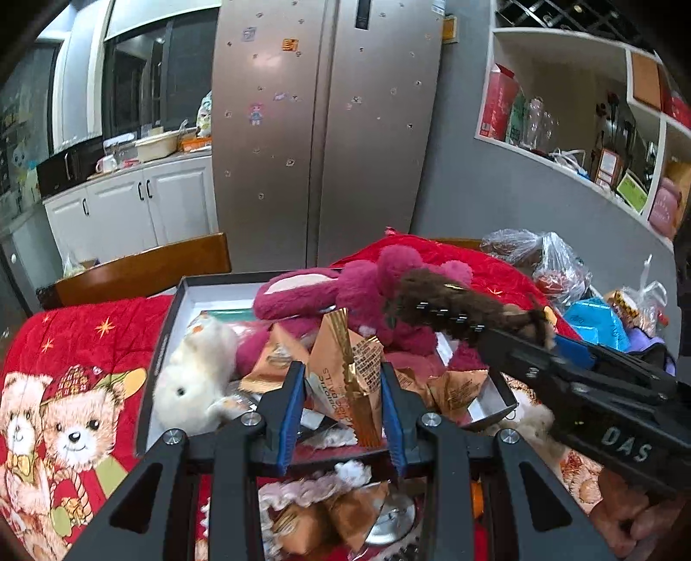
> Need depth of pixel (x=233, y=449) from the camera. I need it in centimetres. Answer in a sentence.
Seen from the camera, pixel (x=233, y=449) lies at a depth of 6.3 centimetres.
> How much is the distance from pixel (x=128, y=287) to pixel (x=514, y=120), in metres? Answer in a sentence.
In the real scene, pixel (x=128, y=287) and pixel (x=514, y=120) are separated by 1.195 metres, point to point.
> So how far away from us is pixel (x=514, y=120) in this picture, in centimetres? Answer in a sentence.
Pixel (x=514, y=120) appears at a camera distance of 61.5 centimetres.
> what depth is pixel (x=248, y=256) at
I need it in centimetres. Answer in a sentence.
Pixel (x=248, y=256) lies at roughly 113.8 centimetres from the camera.
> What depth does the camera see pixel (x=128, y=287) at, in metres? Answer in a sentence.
The depth of pixel (x=128, y=287) is 0.391 metres.
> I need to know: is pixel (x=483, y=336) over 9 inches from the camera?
nope
